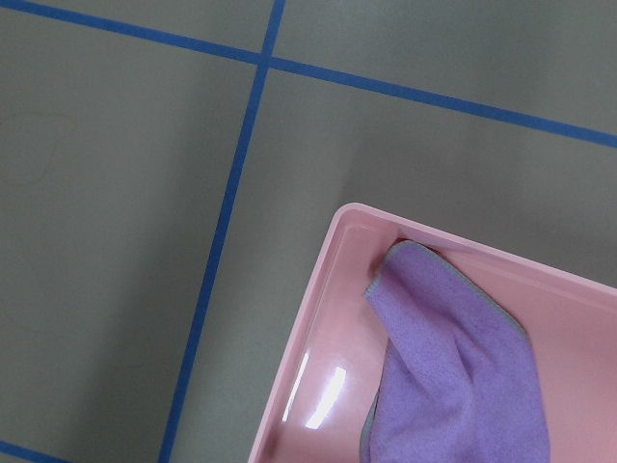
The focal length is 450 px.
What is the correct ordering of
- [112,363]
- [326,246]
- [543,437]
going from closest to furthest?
[326,246]
[543,437]
[112,363]

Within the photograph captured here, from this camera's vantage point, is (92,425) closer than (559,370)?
No

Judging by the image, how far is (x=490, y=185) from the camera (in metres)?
0.381

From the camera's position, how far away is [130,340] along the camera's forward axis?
0.402 meters

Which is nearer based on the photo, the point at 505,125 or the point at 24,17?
the point at 505,125

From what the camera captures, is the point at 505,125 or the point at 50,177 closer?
the point at 505,125

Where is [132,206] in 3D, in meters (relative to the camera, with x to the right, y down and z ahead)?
(-0.159, -0.021, 0.401)

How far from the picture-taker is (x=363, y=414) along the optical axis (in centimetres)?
38.6

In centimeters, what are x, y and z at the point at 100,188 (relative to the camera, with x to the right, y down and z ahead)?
(-18.9, -3.8, 40.3)

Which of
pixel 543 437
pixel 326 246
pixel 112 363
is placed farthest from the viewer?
pixel 112 363

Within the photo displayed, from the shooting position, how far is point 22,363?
0.408 metres

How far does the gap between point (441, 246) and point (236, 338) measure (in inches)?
7.58

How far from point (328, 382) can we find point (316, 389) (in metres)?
0.012

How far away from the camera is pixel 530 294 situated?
37.7cm

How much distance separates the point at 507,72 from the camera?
38.0 centimetres

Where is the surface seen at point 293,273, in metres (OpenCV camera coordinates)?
(-0.014, 0.038, 0.391)

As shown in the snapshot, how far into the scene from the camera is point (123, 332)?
40.2 centimetres

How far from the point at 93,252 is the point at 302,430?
245 millimetres

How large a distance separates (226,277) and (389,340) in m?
0.152

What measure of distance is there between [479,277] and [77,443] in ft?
1.277

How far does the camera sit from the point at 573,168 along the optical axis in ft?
1.236

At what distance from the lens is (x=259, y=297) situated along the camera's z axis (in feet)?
1.292

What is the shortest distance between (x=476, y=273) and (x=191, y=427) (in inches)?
11.22
